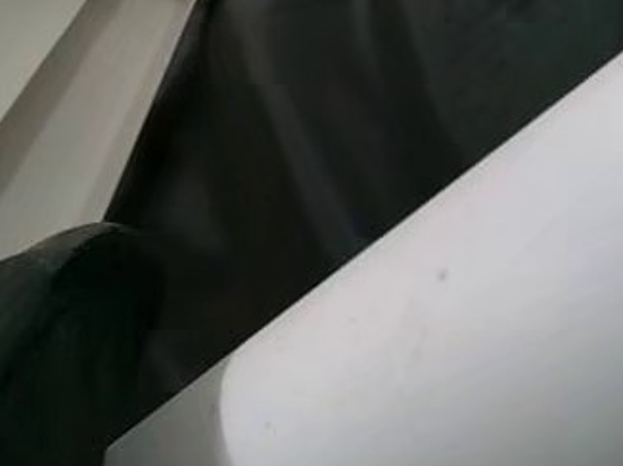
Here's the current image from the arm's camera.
- the surface at <545, 194> depth value: 7.0 cm
- the surface at <319, 323> depth value: 8.4 cm
- the surface at <530, 202> depth value: 7.1 cm
- the surface at <397, 282> depth value: 7.8 cm
- the surface at <418, 397> depth value: 7.2 cm
- the surface at <524, 233> depth value: 7.0 cm
